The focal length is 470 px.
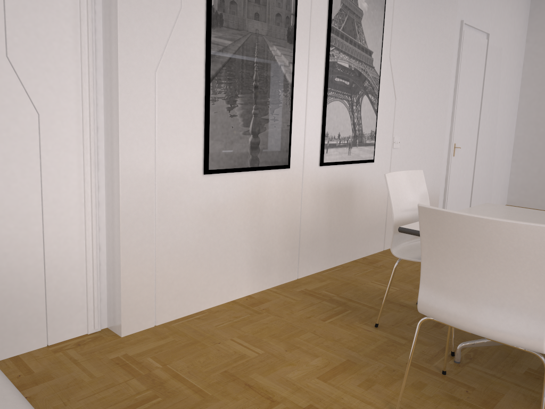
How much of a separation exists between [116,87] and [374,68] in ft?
7.83

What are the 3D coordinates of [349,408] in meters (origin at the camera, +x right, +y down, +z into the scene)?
(0.34, 0.93, 2.05)

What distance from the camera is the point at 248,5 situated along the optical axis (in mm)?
2927

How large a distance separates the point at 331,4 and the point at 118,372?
284cm

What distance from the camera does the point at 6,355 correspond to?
234 centimetres

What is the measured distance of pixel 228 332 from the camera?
2726 mm

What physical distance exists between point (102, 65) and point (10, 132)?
0.58m

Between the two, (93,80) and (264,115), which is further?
(264,115)

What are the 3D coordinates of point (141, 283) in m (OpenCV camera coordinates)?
(-0.74, 0.50, 2.66)

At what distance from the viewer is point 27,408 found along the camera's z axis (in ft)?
1.98

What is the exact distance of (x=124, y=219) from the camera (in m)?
2.53

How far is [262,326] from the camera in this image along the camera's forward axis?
283 centimetres

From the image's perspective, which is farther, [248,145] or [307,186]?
[307,186]

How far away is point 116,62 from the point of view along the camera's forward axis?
240cm

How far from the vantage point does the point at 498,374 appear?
238cm

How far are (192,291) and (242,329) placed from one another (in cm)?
41

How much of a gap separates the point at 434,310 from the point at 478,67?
16.6ft

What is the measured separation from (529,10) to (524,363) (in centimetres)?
650

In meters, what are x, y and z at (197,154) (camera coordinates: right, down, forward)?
(-0.45, -0.24, 2.82)

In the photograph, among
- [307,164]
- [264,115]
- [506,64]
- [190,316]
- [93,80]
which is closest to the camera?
[93,80]

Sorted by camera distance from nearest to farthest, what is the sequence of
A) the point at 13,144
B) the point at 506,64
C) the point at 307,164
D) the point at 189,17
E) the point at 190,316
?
the point at 13,144 → the point at 189,17 → the point at 190,316 → the point at 307,164 → the point at 506,64

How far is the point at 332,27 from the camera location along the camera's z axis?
11.6 ft

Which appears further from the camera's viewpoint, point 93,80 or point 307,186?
point 307,186
